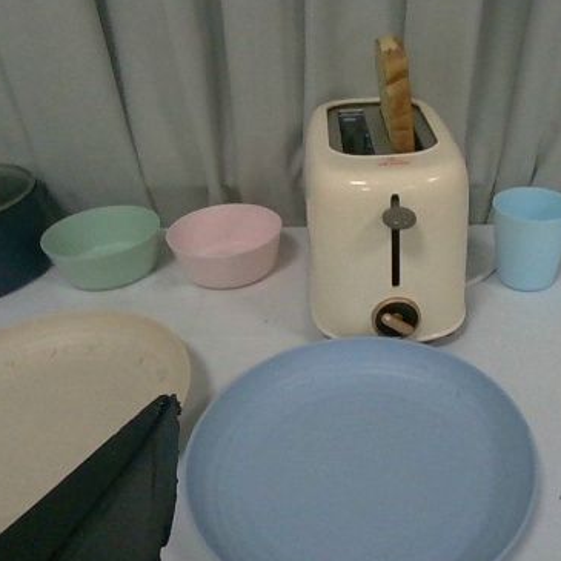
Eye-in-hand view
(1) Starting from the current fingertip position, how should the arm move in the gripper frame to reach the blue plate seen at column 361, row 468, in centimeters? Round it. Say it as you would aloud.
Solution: left zero centimetres; down twenty-six centimetres; forward twenty-one centimetres
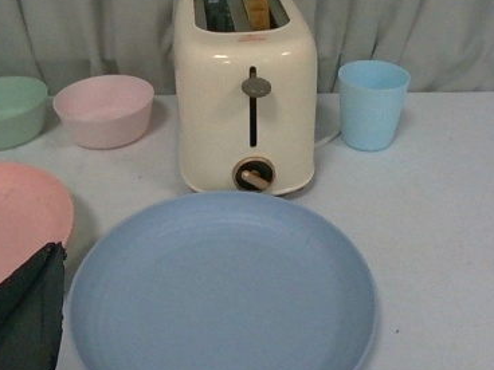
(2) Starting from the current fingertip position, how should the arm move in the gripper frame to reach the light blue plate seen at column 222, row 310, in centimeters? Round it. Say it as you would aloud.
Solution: left one centimetre; down twenty-six centimetres; forward twenty-one centimetres
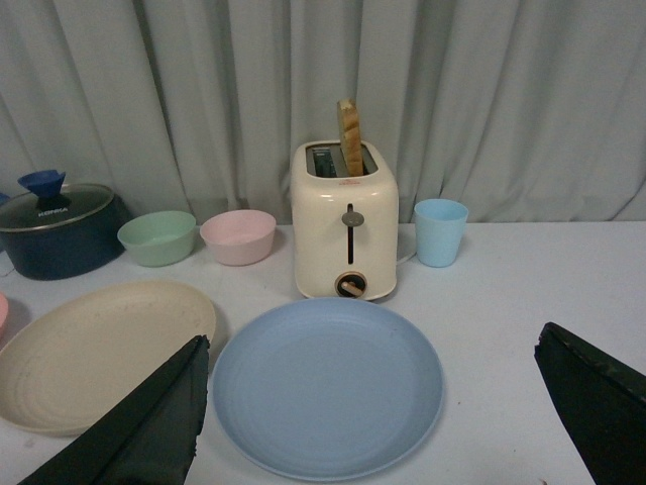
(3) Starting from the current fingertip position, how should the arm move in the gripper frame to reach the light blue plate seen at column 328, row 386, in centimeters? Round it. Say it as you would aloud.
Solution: left zero centimetres; down twenty-six centimetres; forward twenty-one centimetres
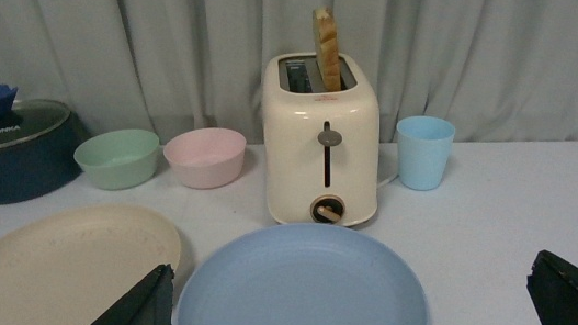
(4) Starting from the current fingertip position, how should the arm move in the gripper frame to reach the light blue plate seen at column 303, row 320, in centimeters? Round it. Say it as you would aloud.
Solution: left zero centimetres; down twenty-six centimetres; forward twenty-one centimetres
